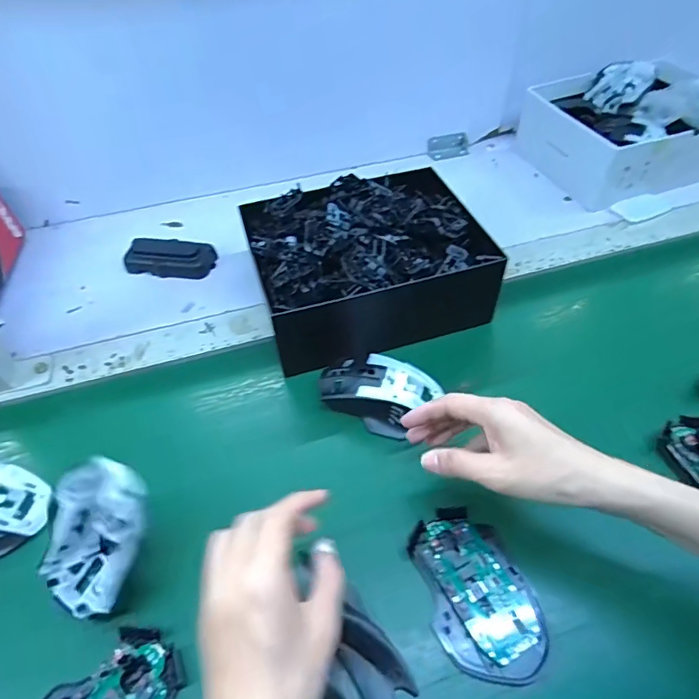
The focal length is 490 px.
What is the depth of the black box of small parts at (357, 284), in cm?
51.8
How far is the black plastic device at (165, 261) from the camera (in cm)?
58.9
